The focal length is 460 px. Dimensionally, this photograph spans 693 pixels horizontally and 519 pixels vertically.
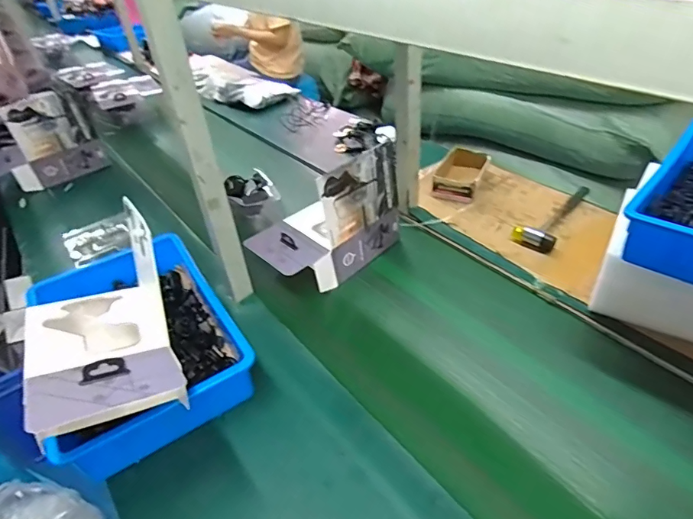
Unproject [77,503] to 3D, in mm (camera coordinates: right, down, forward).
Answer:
(-494, 449, 845)

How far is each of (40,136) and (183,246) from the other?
73.1cm

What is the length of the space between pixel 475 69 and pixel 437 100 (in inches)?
9.07

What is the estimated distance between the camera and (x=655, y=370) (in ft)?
2.321

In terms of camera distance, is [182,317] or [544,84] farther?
[544,84]

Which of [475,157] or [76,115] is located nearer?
[475,157]

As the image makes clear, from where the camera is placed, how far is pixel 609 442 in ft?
2.353

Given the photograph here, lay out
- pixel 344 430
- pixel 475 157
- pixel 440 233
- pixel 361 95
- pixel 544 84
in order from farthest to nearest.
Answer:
pixel 361 95
pixel 544 84
pixel 475 157
pixel 440 233
pixel 344 430

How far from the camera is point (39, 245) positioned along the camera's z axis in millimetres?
1169

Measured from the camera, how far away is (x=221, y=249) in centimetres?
81.4

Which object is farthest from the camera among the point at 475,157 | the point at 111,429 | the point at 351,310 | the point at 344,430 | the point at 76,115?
the point at 76,115

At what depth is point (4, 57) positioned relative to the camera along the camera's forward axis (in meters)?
1.428

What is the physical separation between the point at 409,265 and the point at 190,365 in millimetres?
463

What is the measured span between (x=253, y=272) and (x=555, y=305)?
56.3 centimetres

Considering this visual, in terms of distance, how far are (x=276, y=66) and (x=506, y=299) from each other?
210.0 cm

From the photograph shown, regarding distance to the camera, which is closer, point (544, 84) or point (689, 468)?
point (689, 468)

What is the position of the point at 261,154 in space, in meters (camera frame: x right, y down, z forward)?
(-0.378, -0.470, 2.045)

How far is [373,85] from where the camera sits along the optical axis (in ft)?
8.492

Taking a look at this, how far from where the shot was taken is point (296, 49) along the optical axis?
97.28 inches

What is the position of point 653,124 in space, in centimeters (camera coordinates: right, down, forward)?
(104.7, -45.9, 154.0)

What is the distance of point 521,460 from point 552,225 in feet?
1.671

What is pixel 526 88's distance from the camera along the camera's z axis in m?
1.824

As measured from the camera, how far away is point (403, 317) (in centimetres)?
87.1
